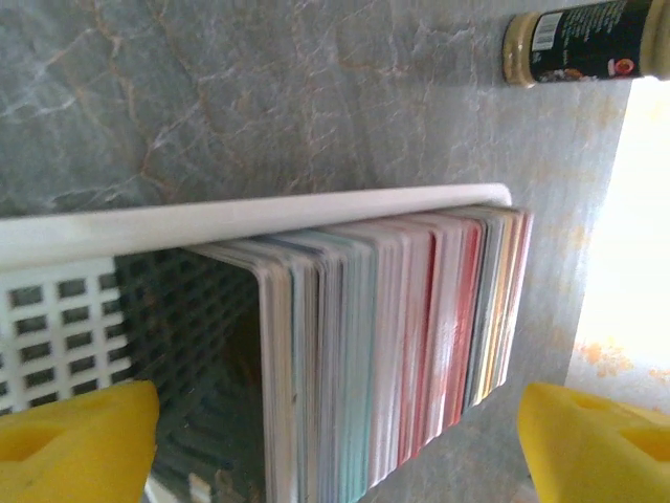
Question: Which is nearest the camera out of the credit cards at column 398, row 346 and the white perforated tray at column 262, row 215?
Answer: white perforated tray

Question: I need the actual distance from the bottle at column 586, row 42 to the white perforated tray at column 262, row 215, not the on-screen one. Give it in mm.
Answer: 194

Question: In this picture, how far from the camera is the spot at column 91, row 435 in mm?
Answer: 69

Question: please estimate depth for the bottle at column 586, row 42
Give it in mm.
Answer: 196

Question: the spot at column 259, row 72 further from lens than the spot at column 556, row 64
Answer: No.

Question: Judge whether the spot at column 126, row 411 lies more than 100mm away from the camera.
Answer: No.

